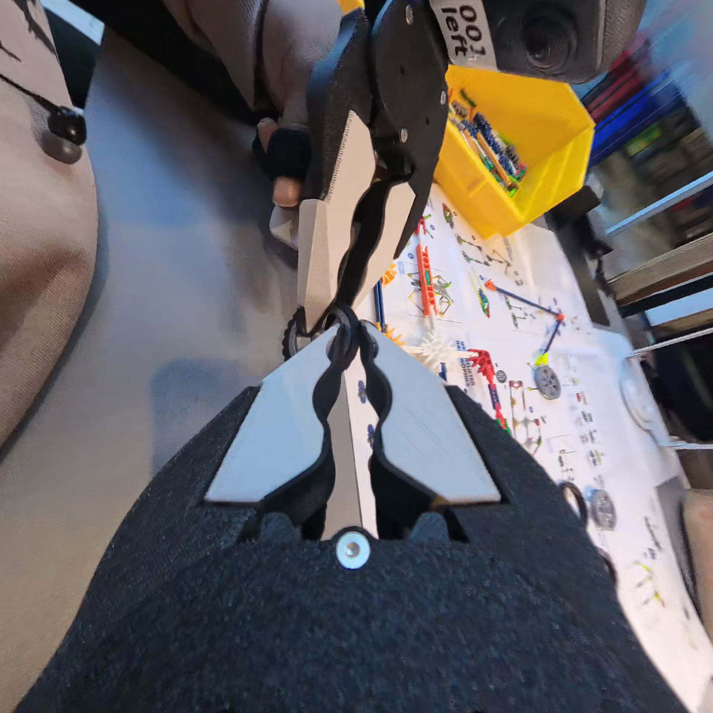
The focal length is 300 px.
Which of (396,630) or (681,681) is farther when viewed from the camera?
(681,681)

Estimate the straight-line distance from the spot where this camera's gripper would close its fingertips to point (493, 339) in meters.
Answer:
0.214

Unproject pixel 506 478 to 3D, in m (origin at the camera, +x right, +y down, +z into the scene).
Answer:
(0.034, 0.028, 0.068)

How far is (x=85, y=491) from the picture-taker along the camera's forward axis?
12.3 cm

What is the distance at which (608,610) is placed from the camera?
0.048m

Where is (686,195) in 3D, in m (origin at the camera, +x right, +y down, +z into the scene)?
(3.114, -1.519, 2.823)

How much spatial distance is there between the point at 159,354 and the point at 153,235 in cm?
7.1

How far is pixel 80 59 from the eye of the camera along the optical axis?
7.22 inches

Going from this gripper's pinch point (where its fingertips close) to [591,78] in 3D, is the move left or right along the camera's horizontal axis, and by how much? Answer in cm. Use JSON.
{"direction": "right", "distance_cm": 9.4}

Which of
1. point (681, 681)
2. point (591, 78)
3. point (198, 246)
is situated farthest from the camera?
point (681, 681)

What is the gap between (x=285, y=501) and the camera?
0.065 metres

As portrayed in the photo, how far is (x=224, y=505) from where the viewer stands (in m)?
0.062

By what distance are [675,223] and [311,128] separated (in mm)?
7123

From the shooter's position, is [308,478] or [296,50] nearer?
[308,478]

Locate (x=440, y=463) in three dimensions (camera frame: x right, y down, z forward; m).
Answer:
(0.020, 0.025, 0.071)

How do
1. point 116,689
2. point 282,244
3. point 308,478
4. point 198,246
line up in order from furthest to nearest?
point 282,244 > point 198,246 > point 308,478 > point 116,689

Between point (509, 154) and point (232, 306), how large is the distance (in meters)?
0.533

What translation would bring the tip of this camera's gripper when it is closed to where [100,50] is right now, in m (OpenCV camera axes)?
(-0.162, -0.179, 0.036)

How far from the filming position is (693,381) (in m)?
1.576

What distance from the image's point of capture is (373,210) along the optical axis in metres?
0.167

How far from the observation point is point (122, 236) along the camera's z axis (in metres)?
0.161

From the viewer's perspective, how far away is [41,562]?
0.111 meters

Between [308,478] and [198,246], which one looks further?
[198,246]

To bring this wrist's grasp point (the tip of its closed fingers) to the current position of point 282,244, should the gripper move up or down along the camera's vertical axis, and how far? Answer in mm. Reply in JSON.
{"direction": "up", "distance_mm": 66}

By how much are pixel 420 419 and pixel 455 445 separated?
12 millimetres

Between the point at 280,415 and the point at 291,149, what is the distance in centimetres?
13.1

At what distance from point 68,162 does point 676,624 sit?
0.627m
